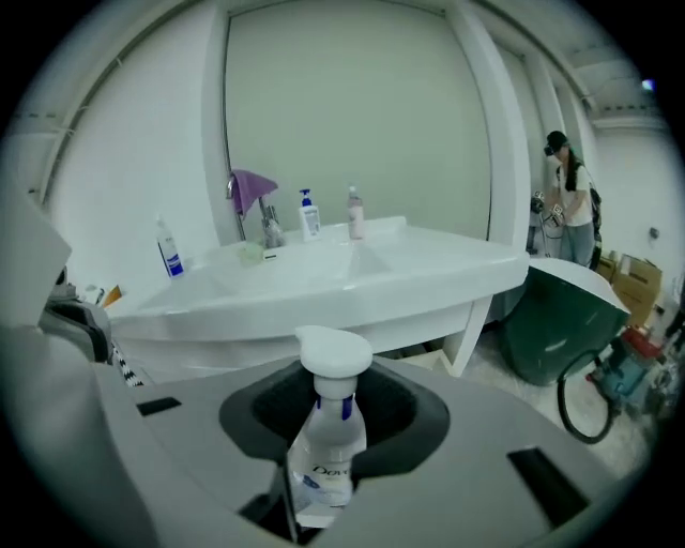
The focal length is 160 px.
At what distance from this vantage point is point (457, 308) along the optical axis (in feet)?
0.73

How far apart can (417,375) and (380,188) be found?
843 mm

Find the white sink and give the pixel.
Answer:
[320,268]

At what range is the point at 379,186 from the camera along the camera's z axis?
0.73 meters

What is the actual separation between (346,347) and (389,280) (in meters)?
0.08

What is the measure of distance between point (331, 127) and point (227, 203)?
2.015ft

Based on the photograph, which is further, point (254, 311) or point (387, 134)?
point (387, 134)

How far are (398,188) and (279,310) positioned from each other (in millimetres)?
843

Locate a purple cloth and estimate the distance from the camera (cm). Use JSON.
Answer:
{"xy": [254, 193], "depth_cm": 41.4}

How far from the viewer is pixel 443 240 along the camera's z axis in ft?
1.05

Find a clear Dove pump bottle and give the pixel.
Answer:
[324, 455]

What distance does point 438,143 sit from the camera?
64.8 centimetres

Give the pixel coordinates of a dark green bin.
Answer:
[556, 320]

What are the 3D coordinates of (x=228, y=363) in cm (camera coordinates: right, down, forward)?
(-19.5, 15.2, 23.0)

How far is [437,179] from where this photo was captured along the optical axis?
728mm

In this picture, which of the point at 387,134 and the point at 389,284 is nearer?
the point at 389,284

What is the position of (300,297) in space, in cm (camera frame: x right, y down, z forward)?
(-3.8, 2.0, 15.2)

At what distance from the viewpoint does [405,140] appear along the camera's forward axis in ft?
2.11

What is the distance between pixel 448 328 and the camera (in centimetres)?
23.9

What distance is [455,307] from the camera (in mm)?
222
